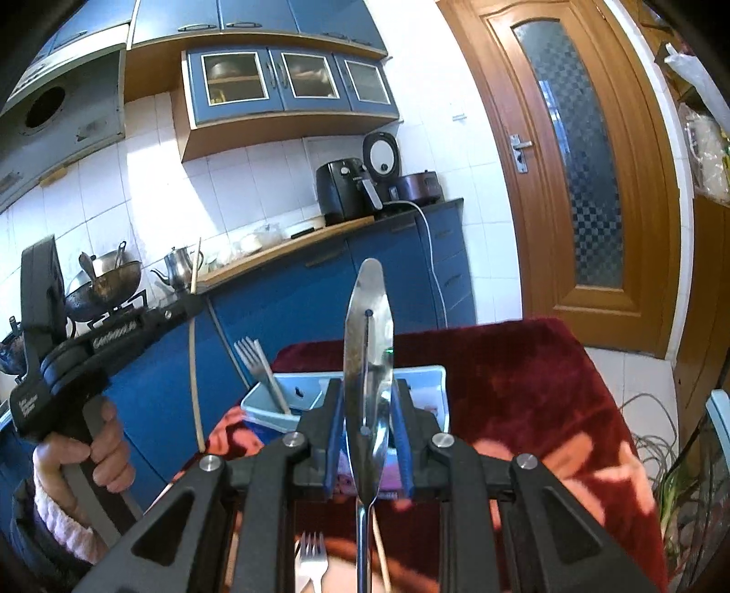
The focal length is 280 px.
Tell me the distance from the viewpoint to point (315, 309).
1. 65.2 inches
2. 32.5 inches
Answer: 2
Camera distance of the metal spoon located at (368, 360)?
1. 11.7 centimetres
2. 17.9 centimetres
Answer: 1
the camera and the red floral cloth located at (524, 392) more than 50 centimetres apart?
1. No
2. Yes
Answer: 1
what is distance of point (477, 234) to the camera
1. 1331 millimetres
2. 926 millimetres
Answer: 1
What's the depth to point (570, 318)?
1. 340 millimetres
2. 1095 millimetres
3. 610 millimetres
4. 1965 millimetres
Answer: 2
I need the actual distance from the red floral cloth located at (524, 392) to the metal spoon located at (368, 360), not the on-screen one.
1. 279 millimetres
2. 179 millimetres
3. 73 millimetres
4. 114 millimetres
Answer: 1
